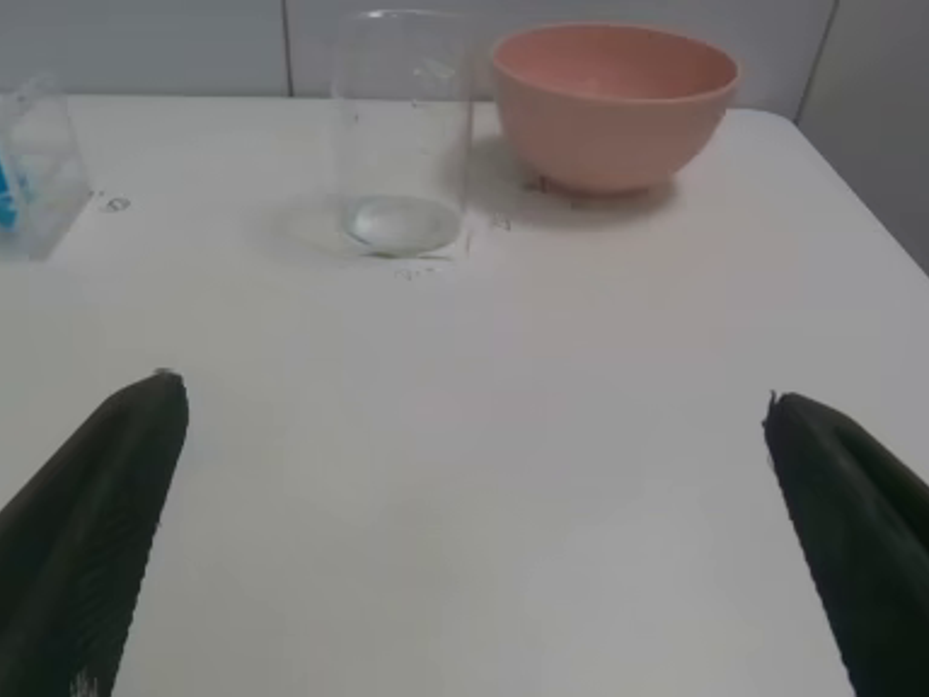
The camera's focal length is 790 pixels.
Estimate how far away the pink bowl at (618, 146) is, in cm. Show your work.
Real span ≈ 12.6 cm
Edges: (499, 108), (726, 108)
Span in pixels = 726 - 499 = 227 px
Distance = focal length · real span / span in pixels = 790 · 12.6 / 227 = 43.9 cm
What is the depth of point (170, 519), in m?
0.292
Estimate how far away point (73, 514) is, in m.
0.090
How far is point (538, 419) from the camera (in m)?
0.336
